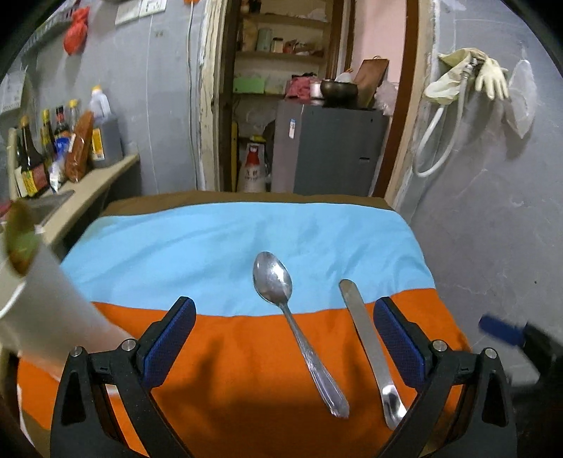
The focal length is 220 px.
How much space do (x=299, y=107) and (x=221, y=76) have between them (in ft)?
1.555

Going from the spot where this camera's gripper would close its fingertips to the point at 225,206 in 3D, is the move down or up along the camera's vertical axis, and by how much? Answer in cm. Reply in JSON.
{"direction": "up", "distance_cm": 7.5}

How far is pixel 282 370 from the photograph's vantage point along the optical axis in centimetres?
14.4

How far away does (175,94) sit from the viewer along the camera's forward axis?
18.07 inches

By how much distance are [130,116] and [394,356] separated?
761 mm

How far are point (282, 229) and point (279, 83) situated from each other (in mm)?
1824

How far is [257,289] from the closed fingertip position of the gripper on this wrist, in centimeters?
7.7

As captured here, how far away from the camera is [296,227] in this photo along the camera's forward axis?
0.262 m

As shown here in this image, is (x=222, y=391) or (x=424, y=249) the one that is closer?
(x=222, y=391)

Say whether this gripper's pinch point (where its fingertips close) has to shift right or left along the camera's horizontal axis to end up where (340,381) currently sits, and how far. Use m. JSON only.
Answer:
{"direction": "right", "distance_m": 0.046}

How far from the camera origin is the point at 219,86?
0.512 meters

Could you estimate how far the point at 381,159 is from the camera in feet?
3.470

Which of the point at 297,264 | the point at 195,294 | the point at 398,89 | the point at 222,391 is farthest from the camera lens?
the point at 398,89

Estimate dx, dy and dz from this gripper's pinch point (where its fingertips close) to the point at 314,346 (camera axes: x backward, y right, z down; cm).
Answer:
(-3.4, 2.7, 5.6)

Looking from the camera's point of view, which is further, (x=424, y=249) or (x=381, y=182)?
(x=381, y=182)

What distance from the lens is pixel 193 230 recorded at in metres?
0.234

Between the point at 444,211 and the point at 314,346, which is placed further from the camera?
the point at 444,211

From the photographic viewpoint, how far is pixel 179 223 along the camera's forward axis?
0.787 ft

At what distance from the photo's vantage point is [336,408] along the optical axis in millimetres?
120

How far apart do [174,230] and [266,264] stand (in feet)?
0.382

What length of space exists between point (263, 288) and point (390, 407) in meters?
0.161

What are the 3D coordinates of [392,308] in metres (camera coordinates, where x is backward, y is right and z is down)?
(-0.094, 0.055, 0.035)

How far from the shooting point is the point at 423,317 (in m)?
0.190

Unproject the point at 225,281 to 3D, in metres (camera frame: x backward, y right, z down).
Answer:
(-0.202, -0.055, 0.042)

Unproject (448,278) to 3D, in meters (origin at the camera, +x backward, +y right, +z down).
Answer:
(-0.636, 0.632, 0.154)

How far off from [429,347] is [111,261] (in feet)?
0.917

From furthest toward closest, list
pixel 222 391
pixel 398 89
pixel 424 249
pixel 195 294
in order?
pixel 424 249 → pixel 398 89 → pixel 195 294 → pixel 222 391
